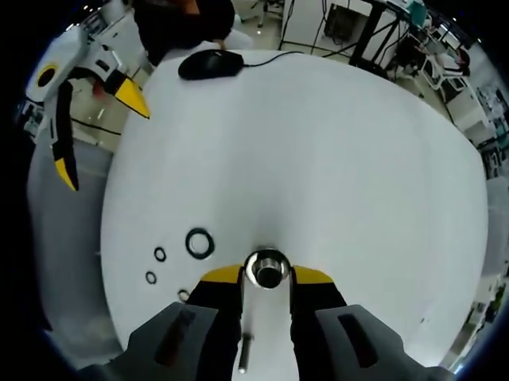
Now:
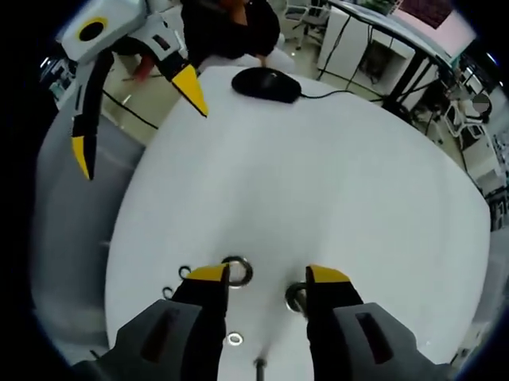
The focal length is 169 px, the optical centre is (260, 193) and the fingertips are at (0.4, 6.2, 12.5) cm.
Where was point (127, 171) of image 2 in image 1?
[102, 179]
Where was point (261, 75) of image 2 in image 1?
[204, 57]
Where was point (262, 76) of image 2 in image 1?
[206, 58]
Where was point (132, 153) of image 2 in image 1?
[103, 162]
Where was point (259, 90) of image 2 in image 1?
[204, 71]
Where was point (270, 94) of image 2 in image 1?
[213, 72]
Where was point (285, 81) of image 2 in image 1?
[228, 57]
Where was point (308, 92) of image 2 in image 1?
[253, 61]
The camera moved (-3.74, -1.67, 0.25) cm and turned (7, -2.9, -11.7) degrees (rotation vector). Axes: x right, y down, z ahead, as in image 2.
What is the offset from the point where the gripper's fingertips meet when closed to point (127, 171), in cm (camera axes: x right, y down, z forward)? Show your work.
Match in image 1: (102, 179)
Lens distortion: too large to triangulate
Estimated depth ≈ 19.8 cm
Right of the camera ≈ -20.4 cm
Down from the camera ≈ -3.4 cm
From the fingertips = (right, down, depth) - fingertips = (-20.4, -3.4, 19.8) - (0.4, 6.2, 12.5) = (-20.8, -9.6, 7.3) cm
Would the fingertips close on that exact spot? no
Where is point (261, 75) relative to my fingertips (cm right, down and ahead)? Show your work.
Match in image 1: (204, 57)
Lens distortion: too large to triangulate
Estimated depth ≈ 20.8 cm
Right of the camera ≈ 0.0 cm
Down from the camera ≈ -17.9 cm
From the fingertips = (right, down, depth) - fingertips = (0.0, -17.9, 20.8) - (0.4, 6.2, 12.5) = (-0.4, -24.1, 8.3) cm
Would the fingertips close on that exact spot? no
